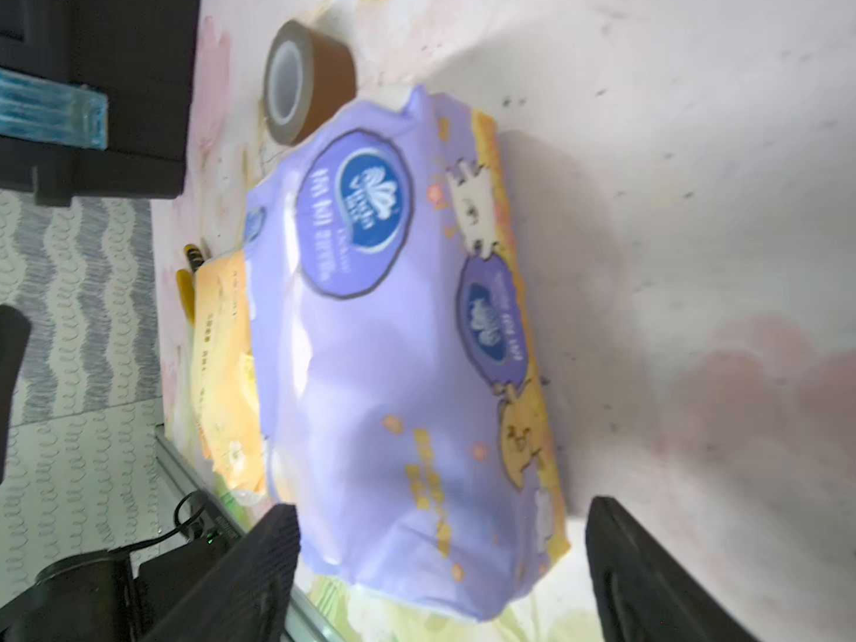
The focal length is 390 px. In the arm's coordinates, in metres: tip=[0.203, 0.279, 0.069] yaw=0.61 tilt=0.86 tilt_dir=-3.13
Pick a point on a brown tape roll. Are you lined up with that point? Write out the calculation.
Brown tape roll: pixel (310, 67)
Spot straight below the gripper: (456, 512)
Offset right in the picture ≈ -0.113 m
Offset up in the picture ≈ 0.151 m
Picture right, in the arm's axes = (cos(yaw), sin(yaw)) = (cos(0.61), sin(0.61)) = (0.820, 0.573)
Picture up, in the arm's axes = (-sin(yaw), cos(yaw)) = (-0.573, 0.820)
Move = offset right × picture right + offset up × picture up = -0.113 × (0.820, 0.573) + 0.151 × (-0.573, 0.820) = (-0.179, 0.059) m
Goal = tip + move = (0.203, 0.279) + (-0.179, 0.059) = (0.024, 0.338) m
Length of the move = √((-0.179)² + 0.059²) = 0.188 m
Lined up (within 0.02 m)? 0.188 ≥ 0.02, so no
